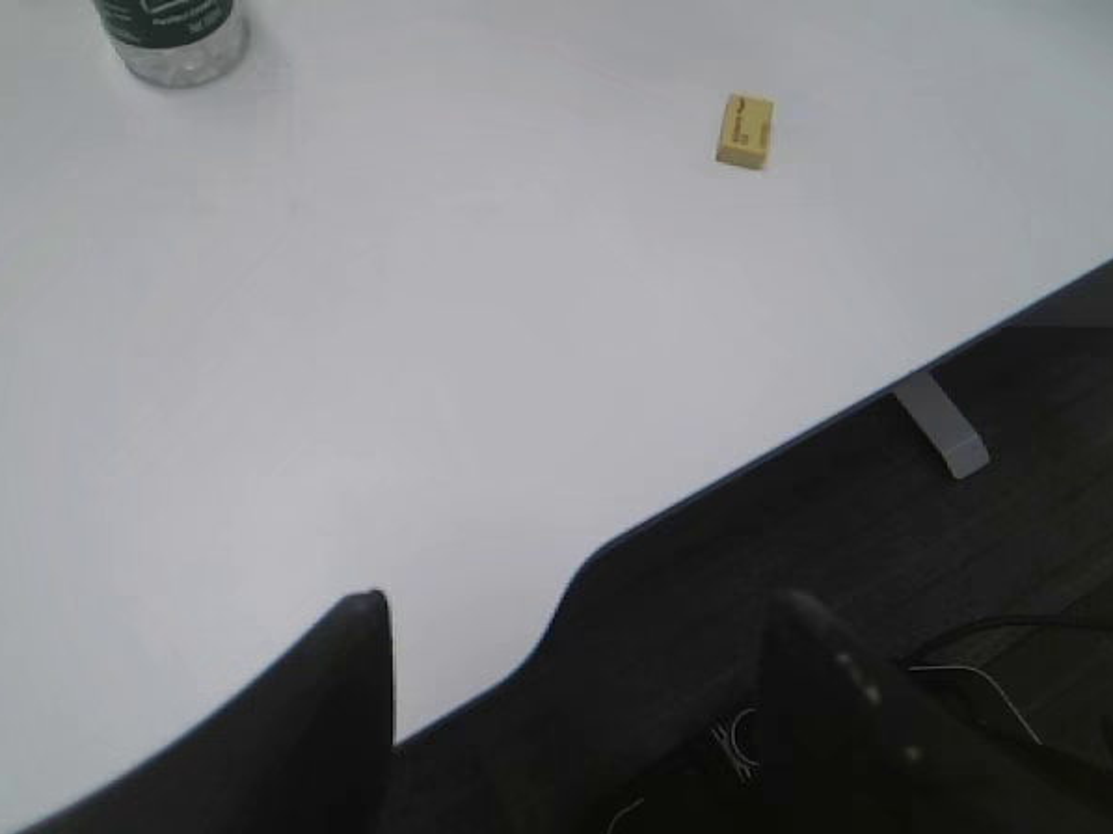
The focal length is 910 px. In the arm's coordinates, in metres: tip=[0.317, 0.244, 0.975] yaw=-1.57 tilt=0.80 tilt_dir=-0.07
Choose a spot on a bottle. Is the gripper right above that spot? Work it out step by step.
Bottle: pixel (172, 41)
Going straight down, the gripper lands at: (494, 813)
Offset right in the image: about -0.155 m
Offset up in the image: about 0.286 m
Image right, in the arm's axes = (cos(yaw), sin(yaw)) = (cos(-1.57), sin(-1.57)) = (0.001, -1.000)
Image up, in the arm's axes = (-sin(yaw), cos(yaw)) = (1.000, 0.001)
Move = offset right * image right + offset up * image up = -0.155 * (0.001, -1.000) + 0.286 * (1.000, 0.001) = (0.286, 0.155) m
Target = tip + move = (0.317, 0.244) + (0.286, 0.155) = (0.603, 0.399) m
Distance to move = sqrt(0.286^2 + 0.155^2) = 0.325 m
Lined up (within 0.02 m)? 0.325 >= 0.02, so no
